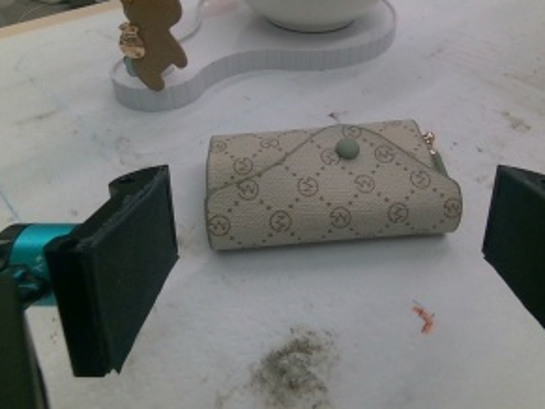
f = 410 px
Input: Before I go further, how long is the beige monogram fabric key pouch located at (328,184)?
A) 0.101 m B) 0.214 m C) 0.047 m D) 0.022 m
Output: A
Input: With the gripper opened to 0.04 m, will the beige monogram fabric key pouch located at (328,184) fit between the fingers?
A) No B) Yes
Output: A
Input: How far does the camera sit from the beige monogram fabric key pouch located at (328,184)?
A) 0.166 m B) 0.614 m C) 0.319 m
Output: A
